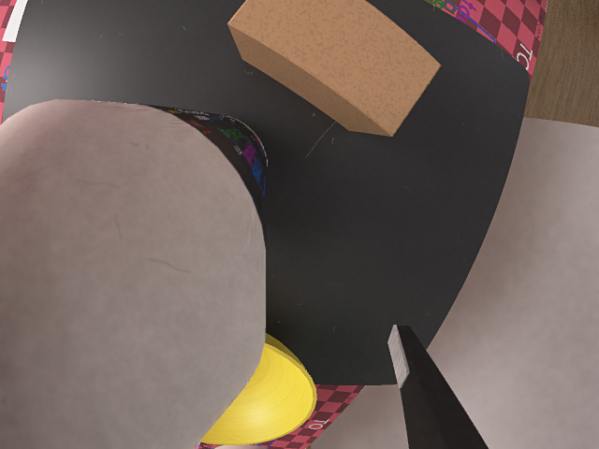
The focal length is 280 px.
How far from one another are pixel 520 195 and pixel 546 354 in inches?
13.05

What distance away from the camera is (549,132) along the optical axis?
0.42 metres

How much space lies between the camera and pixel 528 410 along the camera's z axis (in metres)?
0.29

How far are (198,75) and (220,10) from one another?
44mm

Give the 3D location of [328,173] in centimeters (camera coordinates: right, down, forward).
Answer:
(1.9, -3.2, 17.6)

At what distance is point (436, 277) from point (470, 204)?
0.217 ft

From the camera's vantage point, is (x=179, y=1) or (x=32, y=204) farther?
(x=179, y=1)

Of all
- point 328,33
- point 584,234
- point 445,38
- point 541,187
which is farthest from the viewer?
point 541,187

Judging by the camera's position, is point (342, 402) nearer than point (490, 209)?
No

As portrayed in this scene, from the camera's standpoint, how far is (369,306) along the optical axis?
0.22 meters

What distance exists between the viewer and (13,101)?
12.5cm

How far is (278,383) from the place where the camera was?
0.717 feet

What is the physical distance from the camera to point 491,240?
529 millimetres

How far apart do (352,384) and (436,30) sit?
317mm

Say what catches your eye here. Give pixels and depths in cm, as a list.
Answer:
- bottle (127, 273): 2.1 cm
- box (337, 58): 9.3 cm

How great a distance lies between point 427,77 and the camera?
0.10 meters

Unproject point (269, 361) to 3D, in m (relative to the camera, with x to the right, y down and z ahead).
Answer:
(-0.026, 0.115, 0.219)

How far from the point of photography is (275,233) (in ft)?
0.61
